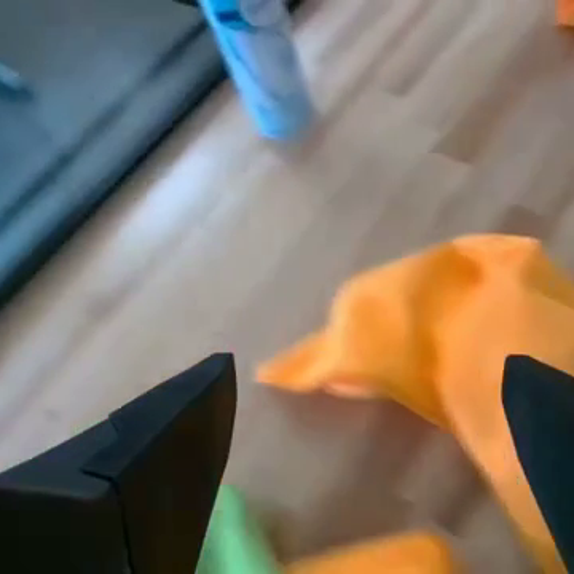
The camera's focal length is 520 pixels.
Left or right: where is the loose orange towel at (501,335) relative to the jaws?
right
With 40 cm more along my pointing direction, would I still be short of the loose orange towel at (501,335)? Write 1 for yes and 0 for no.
0
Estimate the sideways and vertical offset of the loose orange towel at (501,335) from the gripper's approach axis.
right by 8.9 cm and down by 7.0 cm
